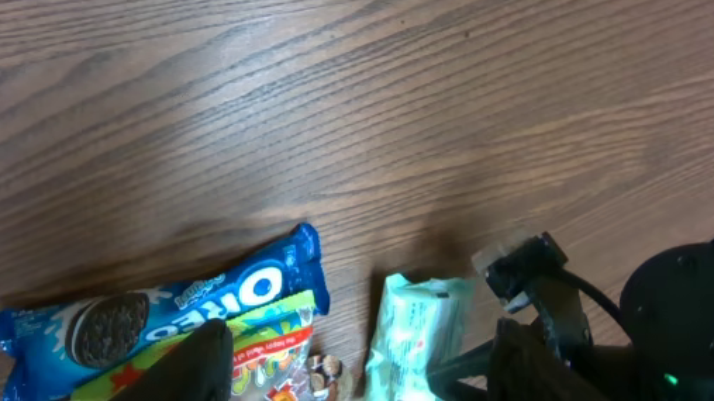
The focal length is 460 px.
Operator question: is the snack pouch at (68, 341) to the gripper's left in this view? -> yes
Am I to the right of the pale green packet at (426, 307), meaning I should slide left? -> no
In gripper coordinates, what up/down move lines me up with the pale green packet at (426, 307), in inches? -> down by 5.9 in
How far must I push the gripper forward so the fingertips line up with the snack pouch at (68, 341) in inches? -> 4.6 in
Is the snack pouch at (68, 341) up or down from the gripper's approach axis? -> down
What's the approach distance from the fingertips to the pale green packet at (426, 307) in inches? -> 7.1 in
